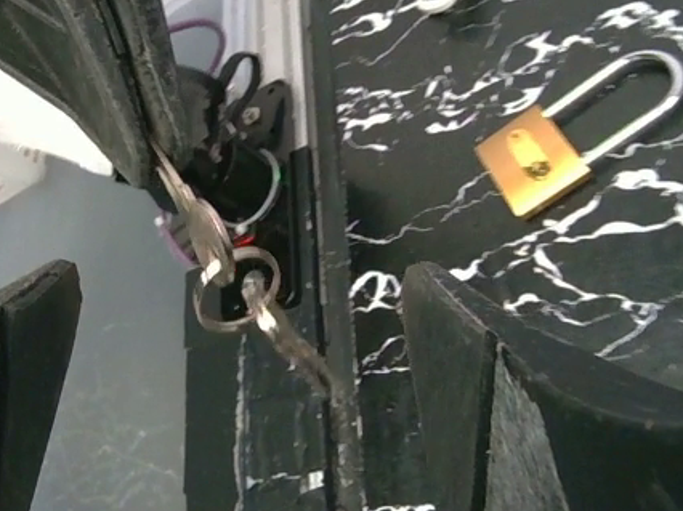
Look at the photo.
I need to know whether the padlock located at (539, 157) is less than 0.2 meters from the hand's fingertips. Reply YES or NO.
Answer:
NO
